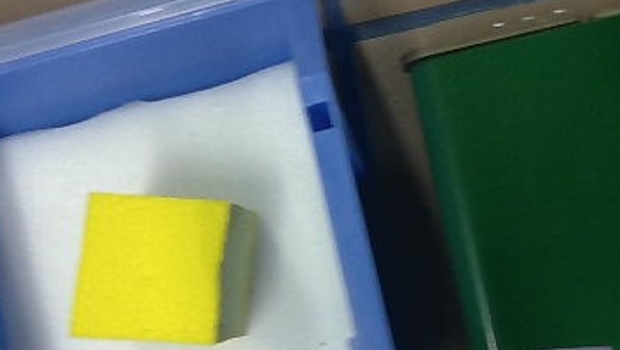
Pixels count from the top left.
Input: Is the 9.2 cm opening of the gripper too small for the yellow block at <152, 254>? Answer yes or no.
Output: no
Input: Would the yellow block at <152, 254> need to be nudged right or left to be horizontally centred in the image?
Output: right
